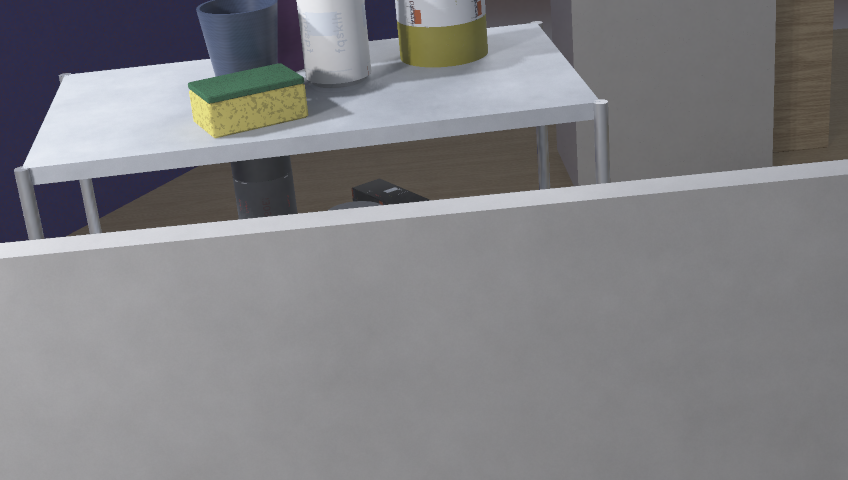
Please tell me the depth of the cup at x=239, y=33 as seen from the camera. I need it in m. Tell me briefly. -> The cup at x=239, y=33 is at a depth of 1.21 meters.
Can you tell how far the sponge at x=248, y=100 is from the camera in m? Tell me briefly. -> The distance from the camera to the sponge at x=248, y=100 is 1.16 meters.
Distance from the cup at x=239, y=33 to the sponge at x=248, y=100 in m? Tell me briefly. -> The distance from the sponge at x=248, y=100 to the cup at x=239, y=33 is 0.08 meters.
What distance is the spot at x=331, y=67 from the camera at in m? Tell me briefly. -> The range from the camera to the spot at x=331, y=67 is 1.25 meters.
Estimate the distance that separates the spot at x=524, y=75 and the spot at x=375, y=128. I need it in m. Tell me briefly. -> From the spot at x=524, y=75 to the spot at x=375, y=128 it is 0.18 meters.
how far between the spot at x=415, y=49 and the spot at x=485, y=44
I need it in m. Tell me briefly. -> Straight-line distance, the spot at x=415, y=49 to the spot at x=485, y=44: 0.07 meters.
